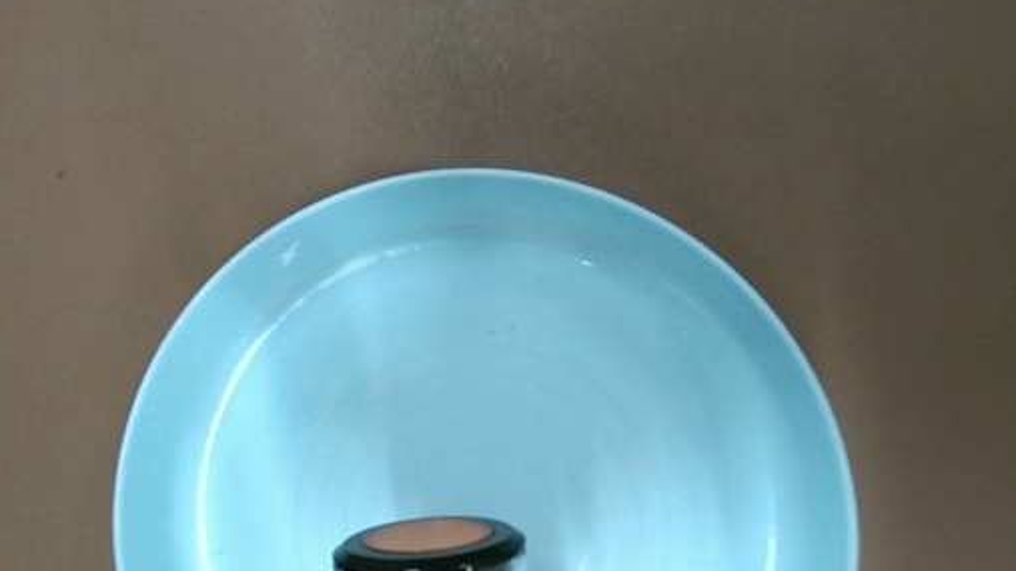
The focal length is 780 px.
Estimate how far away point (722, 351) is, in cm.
19.3
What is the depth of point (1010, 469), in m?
0.199
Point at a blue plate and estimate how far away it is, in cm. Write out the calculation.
Pixel: (510, 345)
Endpoints: (123, 446), (848, 472)
Span in pixels = √((848 − 123)² + (472 − 446)²) = 725 px
Actual span ≈ 18.2 cm
Depth = focal length × actual span ÷ span in pixels = 780 × 18.2 ÷ 725 = 19.6 cm
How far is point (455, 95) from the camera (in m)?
0.204
